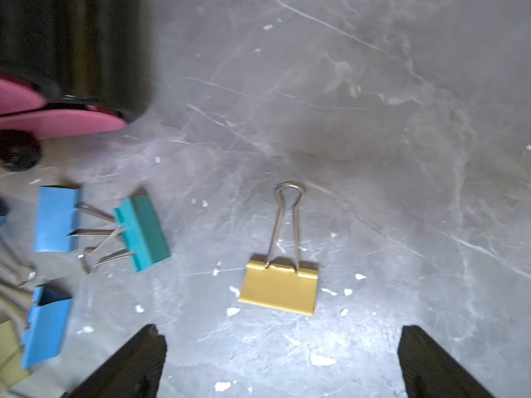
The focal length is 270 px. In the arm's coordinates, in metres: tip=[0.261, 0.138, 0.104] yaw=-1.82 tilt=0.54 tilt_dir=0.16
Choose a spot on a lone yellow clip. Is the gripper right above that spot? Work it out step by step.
Lone yellow clip: pixel (278, 287)
Going straight down, the gripper lands at: (309, 267)
Gap right in the image ≈ -0.019 m
Gap up in the image ≈ -0.013 m
Image right, in the arm's axes = (cos(yaw), sin(yaw)) = (cos(-1.82), sin(-1.82)) = (-0.247, -0.969)
Image up, in the arm's axes = (-sin(yaw), cos(yaw)) = (0.969, -0.247)
Move = gap right × image right + gap up × image up = -0.019 × (-0.247, -0.969) + (-0.013) × (0.969, -0.247) = (-0.008, 0.022) m
Goal = tip + move = (0.261, 0.138) + (-0.008, 0.022) = (0.253, 0.160) m
Length of the move = √((-0.008)² + 0.022²) = 0.023 m
Lined up (within 0.02 m)? 0.023 ≥ 0.02, so no
